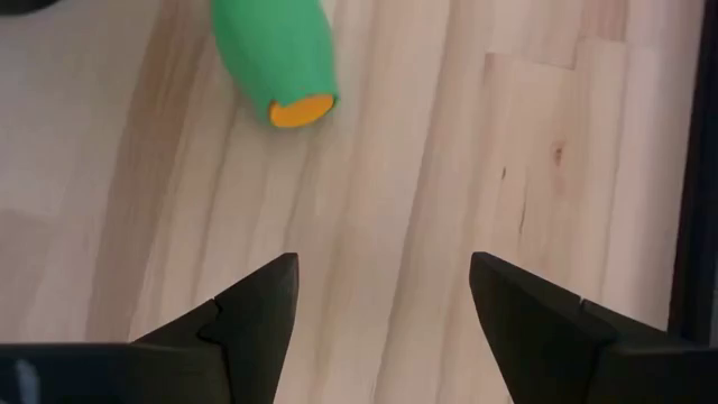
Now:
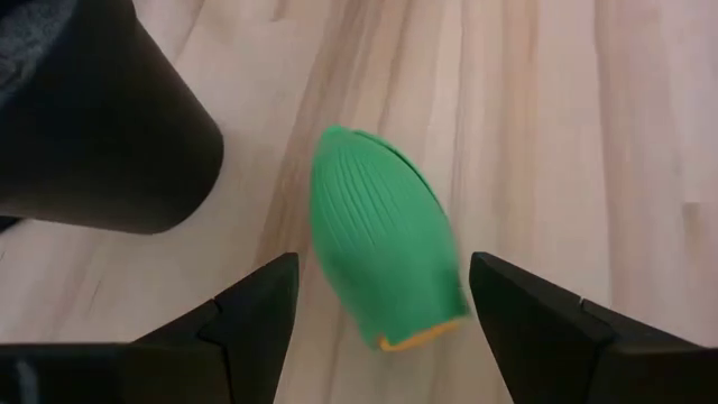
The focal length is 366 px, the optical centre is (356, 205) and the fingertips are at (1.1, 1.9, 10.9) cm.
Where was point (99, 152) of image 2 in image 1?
out of view
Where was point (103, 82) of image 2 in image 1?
out of view
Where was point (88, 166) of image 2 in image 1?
out of view
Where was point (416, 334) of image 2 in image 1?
[299, 100]
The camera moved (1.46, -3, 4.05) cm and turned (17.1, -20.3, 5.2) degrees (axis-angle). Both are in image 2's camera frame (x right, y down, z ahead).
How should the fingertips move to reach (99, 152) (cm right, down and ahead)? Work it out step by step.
In image 1: out of view, so can't triangulate
Estimated depth ≈ 13.5 cm
Right of the camera = (x − centre x) × depth / focal length = (99 − 356) × 13.5 / 366 = -9.5 cm
Down from the camera = (y − centre y) × depth / focal length = (152 − 205) × 13.5 / 366 = -2.0 cm
Offset = (right, down, depth) − fingertips = (-9.5, -2.0, 13.5) − (1.1, 1.9, 10.9) = (-10.6, -3.9, 2.6) cm
If I closed now, would that point be between the fingertips? no
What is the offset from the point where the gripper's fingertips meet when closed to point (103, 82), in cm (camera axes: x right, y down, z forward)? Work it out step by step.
In image 1: out of view, so can't triangulate
Estimated depth ≈ 13.0 cm
Right of the camera = (x − centre x) × depth / focal length = (103 − 356) × 13.0 / 366 = -9.0 cm
Down from the camera = (y − centre y) × depth / focal length = (82 − 205) × 13.0 / 366 = -4.4 cm
Offset = (right, down, depth) − fingertips = (-9.0, -4.4, 13.0) − (1.1, 1.9, 10.9) = (-10.1, -6.3, 2.1) cm
If I closed now, would that point be between the fingertips? no
